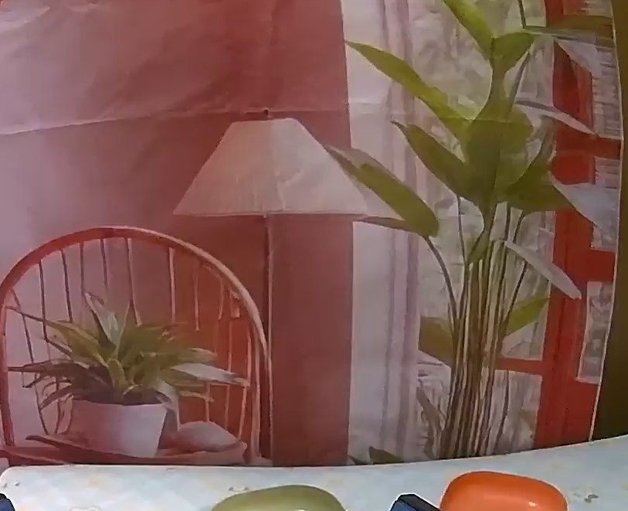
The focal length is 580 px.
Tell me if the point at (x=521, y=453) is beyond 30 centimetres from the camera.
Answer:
Yes.
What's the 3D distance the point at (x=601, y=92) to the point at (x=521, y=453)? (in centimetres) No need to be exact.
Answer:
50 centimetres.
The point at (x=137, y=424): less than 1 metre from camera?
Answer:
Yes.
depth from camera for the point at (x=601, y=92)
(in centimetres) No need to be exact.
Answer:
69 centimetres.
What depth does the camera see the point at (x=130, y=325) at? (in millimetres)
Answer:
736 millimetres.
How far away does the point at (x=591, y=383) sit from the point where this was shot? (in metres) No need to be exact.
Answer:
0.77 metres.
